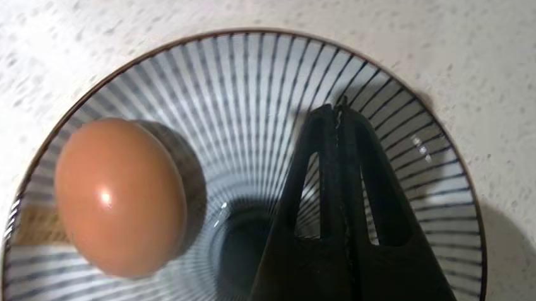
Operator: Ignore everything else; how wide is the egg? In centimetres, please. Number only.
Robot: 4.3
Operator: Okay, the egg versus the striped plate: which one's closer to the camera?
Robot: egg
